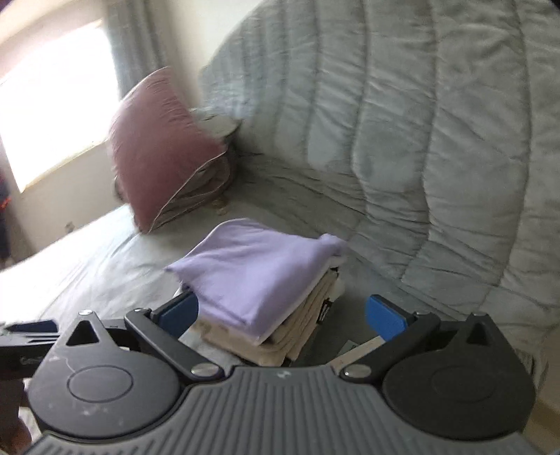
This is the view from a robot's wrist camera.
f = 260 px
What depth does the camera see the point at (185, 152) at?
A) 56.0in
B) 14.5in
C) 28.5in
C
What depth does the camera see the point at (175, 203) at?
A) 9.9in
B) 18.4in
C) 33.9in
C
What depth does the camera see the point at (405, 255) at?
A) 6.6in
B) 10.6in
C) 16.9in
C
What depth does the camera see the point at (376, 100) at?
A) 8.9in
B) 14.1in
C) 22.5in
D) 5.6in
B
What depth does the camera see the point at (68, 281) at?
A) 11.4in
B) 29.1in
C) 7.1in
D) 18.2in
B
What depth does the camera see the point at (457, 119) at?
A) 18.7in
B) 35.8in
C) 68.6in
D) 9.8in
D
